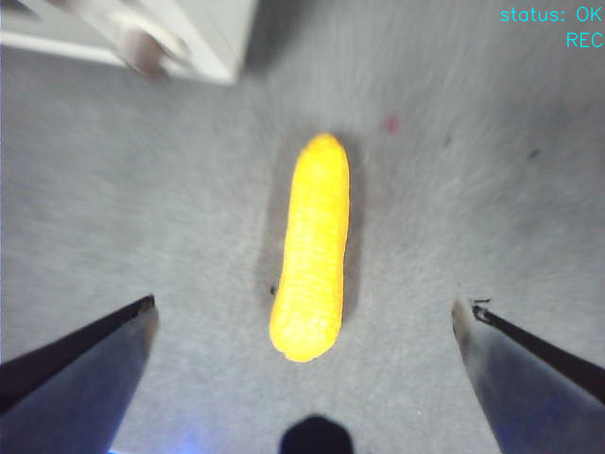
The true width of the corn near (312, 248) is 3.8 cm.
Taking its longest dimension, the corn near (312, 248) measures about 13.8 cm.
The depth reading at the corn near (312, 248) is 25.0 cm.
